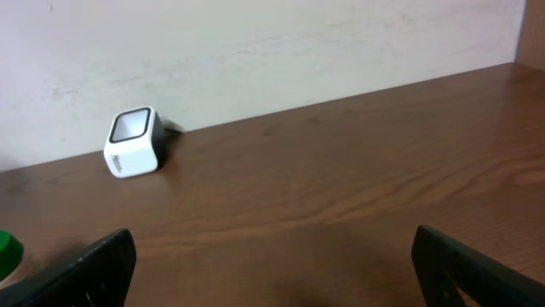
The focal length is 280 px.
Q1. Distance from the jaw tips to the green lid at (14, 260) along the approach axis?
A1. Still 0.130 m.

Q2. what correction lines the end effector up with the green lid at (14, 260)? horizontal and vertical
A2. Move the gripper 0.255 m left and 0.140 m down.

